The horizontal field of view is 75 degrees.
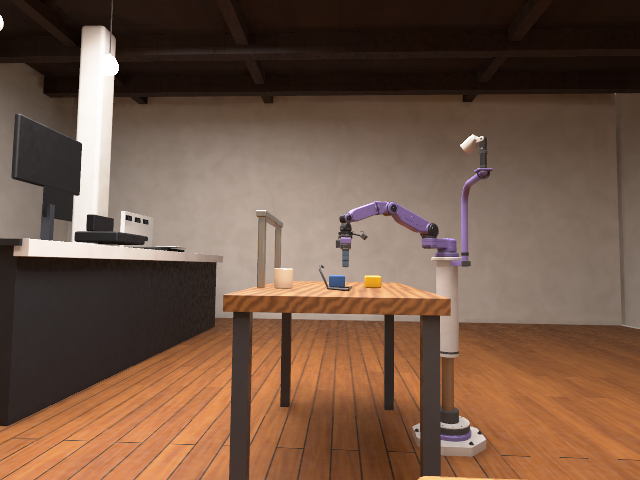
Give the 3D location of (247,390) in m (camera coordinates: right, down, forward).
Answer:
(-0.259, 0.538, 1.497)

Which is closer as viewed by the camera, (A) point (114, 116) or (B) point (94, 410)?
(B) point (94, 410)

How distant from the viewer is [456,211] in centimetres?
721.9

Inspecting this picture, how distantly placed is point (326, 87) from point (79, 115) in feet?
11.595

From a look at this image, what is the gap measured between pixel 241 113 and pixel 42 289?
218.03 inches

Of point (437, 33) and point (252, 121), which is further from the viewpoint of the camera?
point (252, 121)

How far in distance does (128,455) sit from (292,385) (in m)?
1.413

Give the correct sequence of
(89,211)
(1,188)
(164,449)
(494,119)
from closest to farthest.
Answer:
(164,449) < (89,211) < (1,188) < (494,119)

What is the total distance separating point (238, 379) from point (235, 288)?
234.45 inches

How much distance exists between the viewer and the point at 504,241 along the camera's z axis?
714.8 centimetres

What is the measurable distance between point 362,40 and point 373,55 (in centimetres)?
23.4

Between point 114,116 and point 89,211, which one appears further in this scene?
point 114,116

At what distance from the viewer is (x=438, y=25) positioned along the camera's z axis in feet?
17.490

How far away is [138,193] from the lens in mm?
7518

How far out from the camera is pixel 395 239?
23.757 feet

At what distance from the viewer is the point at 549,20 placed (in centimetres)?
519.3

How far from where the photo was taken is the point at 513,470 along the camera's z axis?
1.925 m

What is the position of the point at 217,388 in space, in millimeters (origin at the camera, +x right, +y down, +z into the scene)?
(-768, 1113, 3139)

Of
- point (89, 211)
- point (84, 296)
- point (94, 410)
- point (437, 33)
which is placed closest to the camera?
point (94, 410)

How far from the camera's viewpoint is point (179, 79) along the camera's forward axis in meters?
6.788

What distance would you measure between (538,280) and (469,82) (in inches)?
136.54

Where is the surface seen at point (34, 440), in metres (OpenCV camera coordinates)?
(-1.487, 1.045, 2.182)

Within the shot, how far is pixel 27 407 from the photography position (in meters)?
2.511
